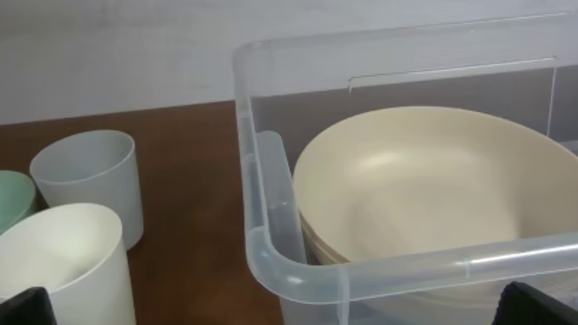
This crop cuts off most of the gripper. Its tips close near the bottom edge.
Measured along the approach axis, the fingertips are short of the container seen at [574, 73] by 13.3 in.
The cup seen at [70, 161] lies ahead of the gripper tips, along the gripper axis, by 9.9 in.
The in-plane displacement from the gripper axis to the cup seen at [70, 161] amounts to 6.6 in left and 3.9 in down.
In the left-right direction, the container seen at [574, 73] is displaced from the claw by 10.6 in right.
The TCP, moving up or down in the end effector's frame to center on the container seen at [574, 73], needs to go 2.0 in down.
